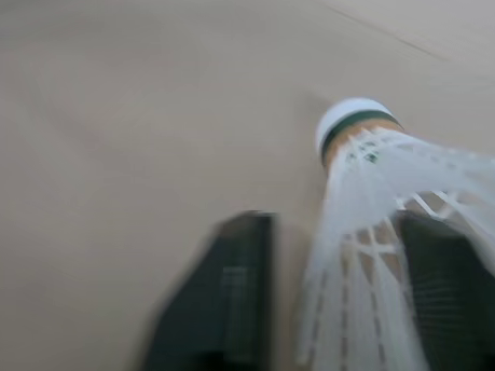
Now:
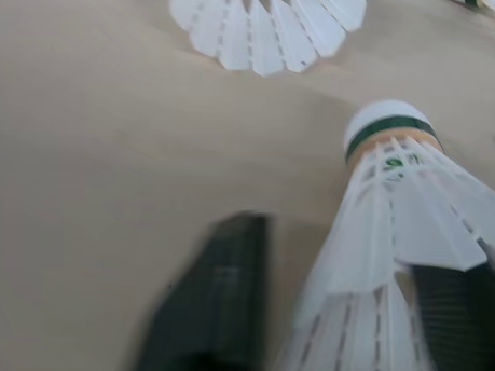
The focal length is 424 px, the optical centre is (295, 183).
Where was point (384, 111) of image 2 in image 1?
moved
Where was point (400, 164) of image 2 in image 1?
moved
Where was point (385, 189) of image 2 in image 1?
moved
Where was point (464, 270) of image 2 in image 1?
on the gripper
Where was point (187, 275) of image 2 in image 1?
on the gripper
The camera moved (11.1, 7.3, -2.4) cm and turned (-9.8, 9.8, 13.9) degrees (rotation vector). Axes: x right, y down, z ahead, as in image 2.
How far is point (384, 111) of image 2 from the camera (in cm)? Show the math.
In image 1: it moved, so can't triangulate
Depth: about 11.2 cm
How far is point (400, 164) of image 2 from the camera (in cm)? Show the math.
In image 1: it moved, so can't triangulate
Depth: about 9.9 cm
